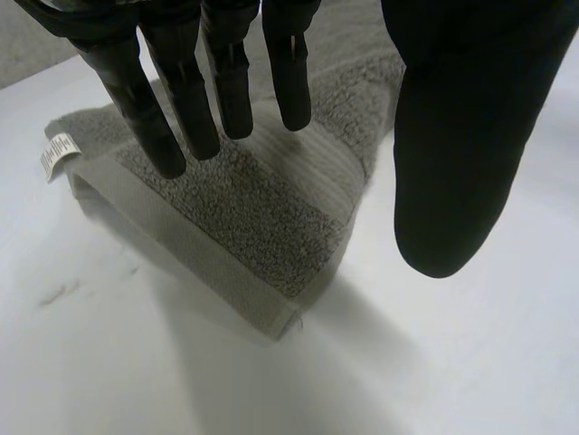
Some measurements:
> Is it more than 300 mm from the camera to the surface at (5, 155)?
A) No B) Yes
B
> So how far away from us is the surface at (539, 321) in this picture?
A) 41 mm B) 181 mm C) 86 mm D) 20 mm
B
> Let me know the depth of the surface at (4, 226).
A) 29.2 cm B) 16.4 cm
A
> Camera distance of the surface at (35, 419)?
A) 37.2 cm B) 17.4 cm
B
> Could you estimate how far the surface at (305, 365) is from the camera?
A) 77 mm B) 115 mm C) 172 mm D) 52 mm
C
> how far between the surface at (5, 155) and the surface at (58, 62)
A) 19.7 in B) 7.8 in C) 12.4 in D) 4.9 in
C
